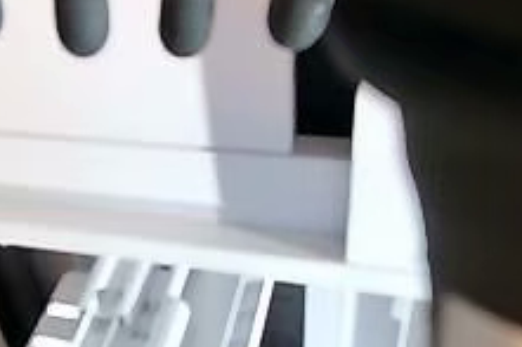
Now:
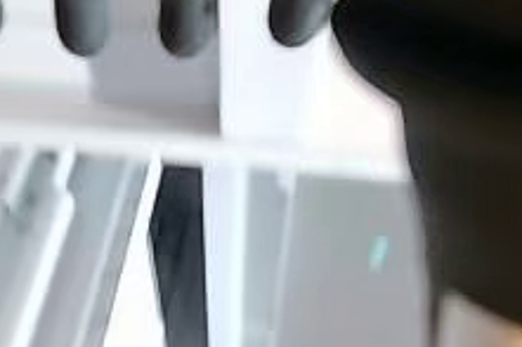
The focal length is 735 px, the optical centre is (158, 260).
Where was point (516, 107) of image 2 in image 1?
on the gripper
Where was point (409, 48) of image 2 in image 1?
on the gripper
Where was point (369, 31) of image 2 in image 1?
on the gripper
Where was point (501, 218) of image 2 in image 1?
on the gripper
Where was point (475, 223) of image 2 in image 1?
on the gripper
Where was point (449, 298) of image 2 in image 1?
on the gripper
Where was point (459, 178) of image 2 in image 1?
on the gripper
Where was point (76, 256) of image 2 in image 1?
out of view
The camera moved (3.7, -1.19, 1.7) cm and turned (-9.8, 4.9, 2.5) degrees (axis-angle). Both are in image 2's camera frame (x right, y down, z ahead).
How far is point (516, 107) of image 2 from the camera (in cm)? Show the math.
In image 1: it moves with the camera, so can't triangulate
Depth by eye: about 5.8 cm
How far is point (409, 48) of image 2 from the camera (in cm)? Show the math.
In image 1: it moves with the camera, so can't triangulate
Depth by eye: about 6.3 cm
